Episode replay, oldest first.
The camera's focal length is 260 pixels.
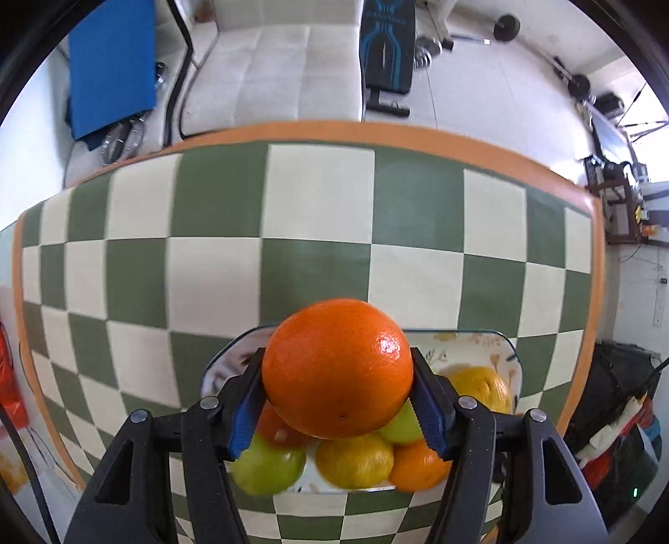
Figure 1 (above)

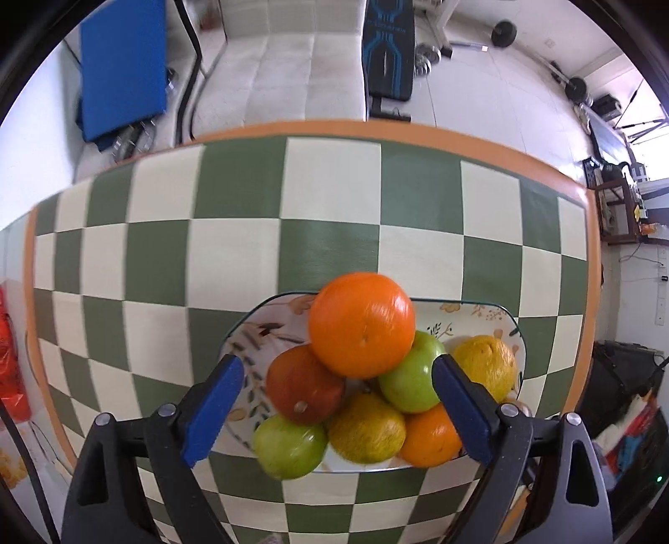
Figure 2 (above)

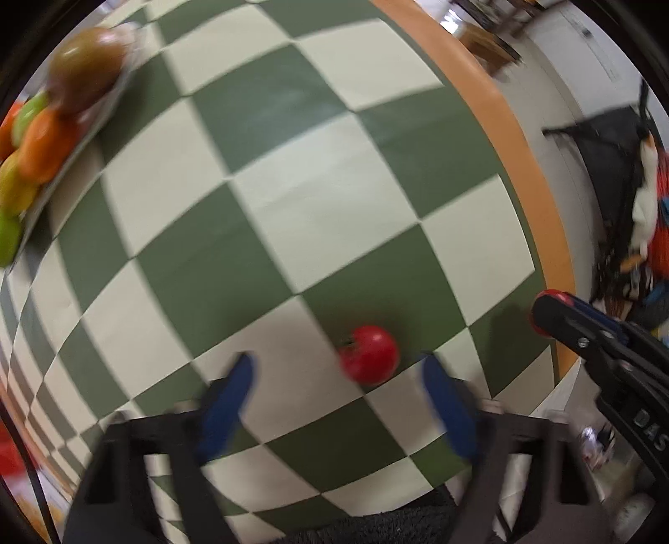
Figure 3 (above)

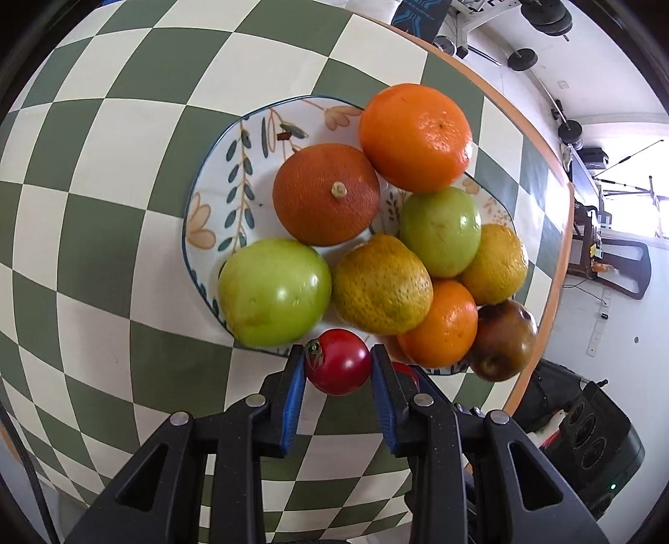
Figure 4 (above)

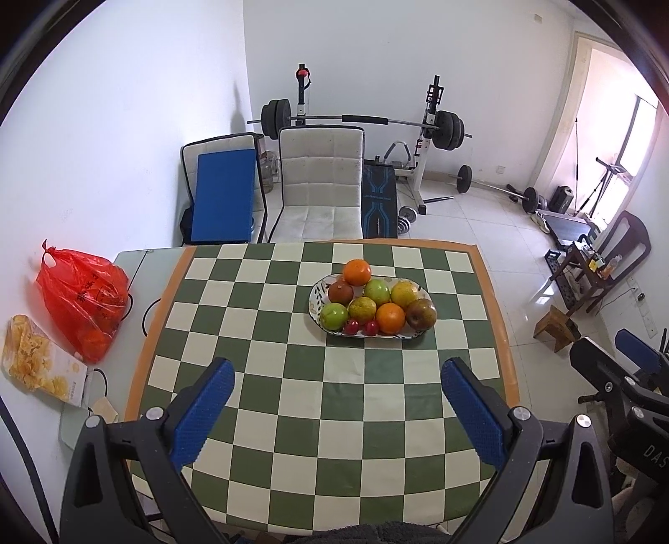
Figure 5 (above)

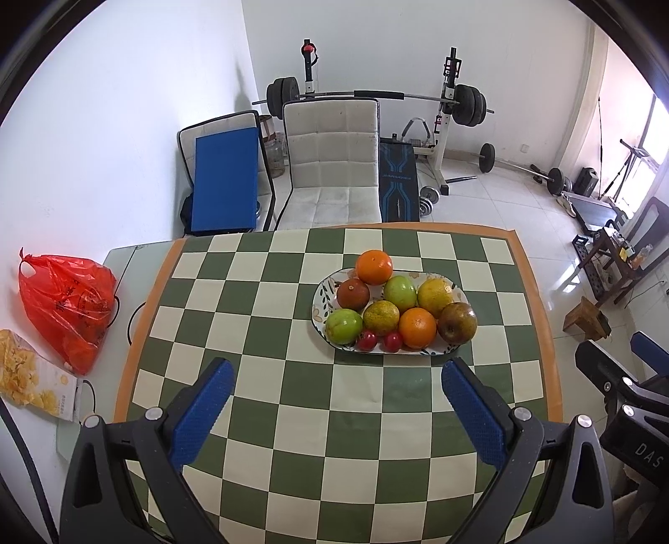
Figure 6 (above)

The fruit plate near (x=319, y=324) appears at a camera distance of 417 mm.
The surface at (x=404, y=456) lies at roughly 315 mm from the camera.
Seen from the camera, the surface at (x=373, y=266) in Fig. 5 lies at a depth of 657 mm.
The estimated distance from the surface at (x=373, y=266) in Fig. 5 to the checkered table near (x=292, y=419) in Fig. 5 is 414 mm.
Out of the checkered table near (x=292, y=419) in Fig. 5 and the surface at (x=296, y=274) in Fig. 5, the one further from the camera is the surface at (x=296, y=274) in Fig. 5.
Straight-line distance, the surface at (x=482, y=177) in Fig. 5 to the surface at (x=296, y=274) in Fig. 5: 2621 mm.
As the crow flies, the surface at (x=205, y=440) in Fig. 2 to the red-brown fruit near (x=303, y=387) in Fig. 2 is 79 mm.
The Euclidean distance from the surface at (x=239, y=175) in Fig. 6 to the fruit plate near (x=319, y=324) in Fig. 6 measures 816 mm.
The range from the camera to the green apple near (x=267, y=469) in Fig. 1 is 136 mm.
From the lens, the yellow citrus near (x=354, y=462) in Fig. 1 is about 140 mm away.
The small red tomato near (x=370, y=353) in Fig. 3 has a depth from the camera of 129 mm.
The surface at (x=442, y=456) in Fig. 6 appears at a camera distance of 307 mm.
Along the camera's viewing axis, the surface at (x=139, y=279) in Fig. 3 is 133 mm out.
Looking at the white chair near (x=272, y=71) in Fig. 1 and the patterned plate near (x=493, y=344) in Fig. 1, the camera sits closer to the patterned plate.
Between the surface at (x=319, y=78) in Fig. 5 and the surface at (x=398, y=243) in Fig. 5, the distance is 1838 mm.
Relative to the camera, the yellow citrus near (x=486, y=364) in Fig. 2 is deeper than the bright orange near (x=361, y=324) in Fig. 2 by 29 mm.
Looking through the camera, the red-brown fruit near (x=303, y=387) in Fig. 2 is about 144 mm away.
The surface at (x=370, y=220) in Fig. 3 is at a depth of 141 mm.
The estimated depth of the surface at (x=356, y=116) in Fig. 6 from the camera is 885 mm.
